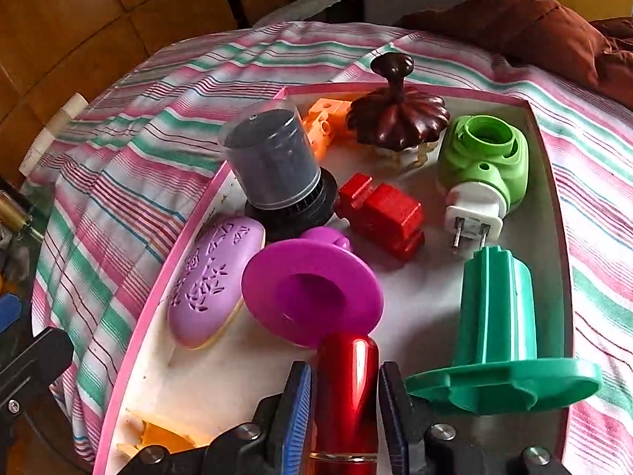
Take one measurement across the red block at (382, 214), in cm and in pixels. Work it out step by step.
Physical size ≈ 4.6 cm
Edges: (341, 187), (423, 241)
Size in the image = √((423 - 341)² + (241 - 187)²) = 98 px
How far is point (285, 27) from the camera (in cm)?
37.1
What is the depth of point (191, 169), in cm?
23.6
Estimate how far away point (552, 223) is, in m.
0.13
